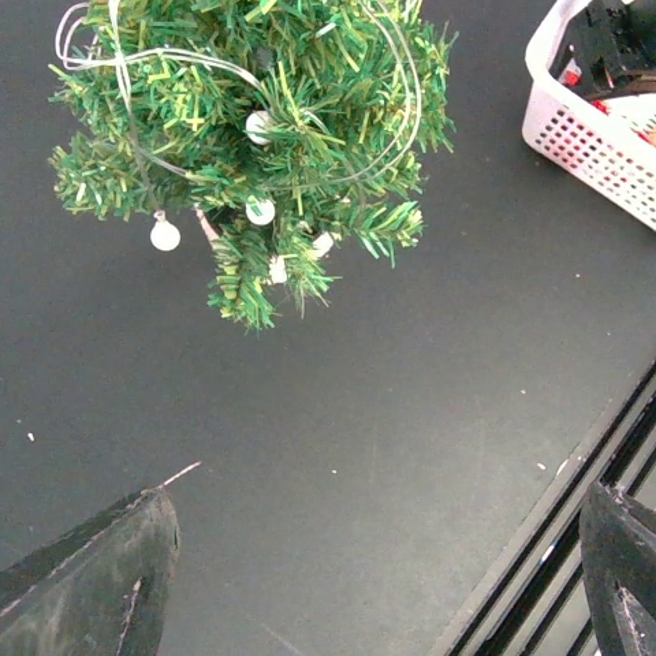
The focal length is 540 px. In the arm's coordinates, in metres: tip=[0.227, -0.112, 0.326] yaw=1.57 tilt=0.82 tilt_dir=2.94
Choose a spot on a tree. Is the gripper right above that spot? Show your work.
Tree: at (278, 112)
Where the gripper would land: (295, 525)
Offset right in the image ≈ -0.028 m
Offset up in the image ≈ 0.163 m
Image right, in the arm's axes = (cos(yaw), sin(yaw)) = (cos(1.57), sin(1.57)) = (0.001, 1.000)
Image up, in the arm's axes = (-sin(yaw), cos(yaw)) = (-1.000, 0.001)
Move = offset right × image right + offset up × image up = -0.028 × (0.001, 1.000) + 0.163 × (-1.000, 0.001) = (-0.163, -0.028) m
Goal = tip + move = (0.227, -0.112) + (-0.163, -0.028) = (0.064, -0.140) m
Length of the move = √((-0.163)² + (-0.028)²) = 0.165 m
Lined up (within 0.02 m)? 0.165 ≥ 0.02, so no
